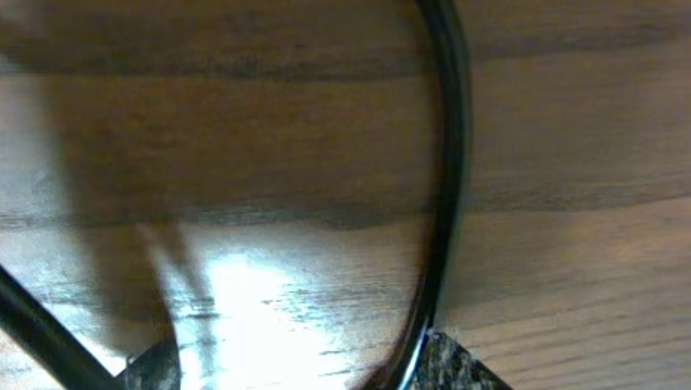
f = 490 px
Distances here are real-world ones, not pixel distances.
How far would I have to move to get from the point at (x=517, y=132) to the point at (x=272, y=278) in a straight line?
5.0cm
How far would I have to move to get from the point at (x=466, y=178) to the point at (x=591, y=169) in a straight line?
2.4cm
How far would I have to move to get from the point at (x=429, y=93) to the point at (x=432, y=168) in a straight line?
1.3cm
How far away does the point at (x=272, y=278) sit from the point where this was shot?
8.8cm
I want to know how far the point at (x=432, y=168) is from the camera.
8.7cm
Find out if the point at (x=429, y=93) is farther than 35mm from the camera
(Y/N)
Y
